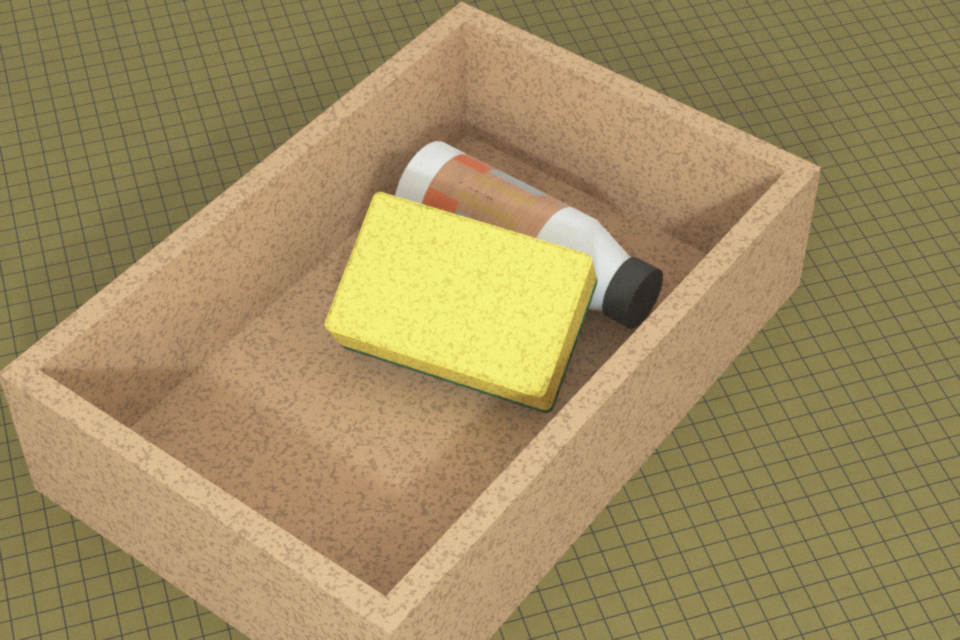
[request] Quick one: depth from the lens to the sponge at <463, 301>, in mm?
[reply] Its depth is about 745 mm.
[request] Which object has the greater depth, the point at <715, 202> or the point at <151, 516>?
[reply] The point at <715, 202> is more distant.
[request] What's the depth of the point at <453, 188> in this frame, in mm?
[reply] It's roughly 804 mm from the lens.
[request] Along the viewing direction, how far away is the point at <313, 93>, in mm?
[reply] It's roughly 919 mm from the lens.
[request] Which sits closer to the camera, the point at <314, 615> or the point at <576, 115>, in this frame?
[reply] It's the point at <314, 615>.
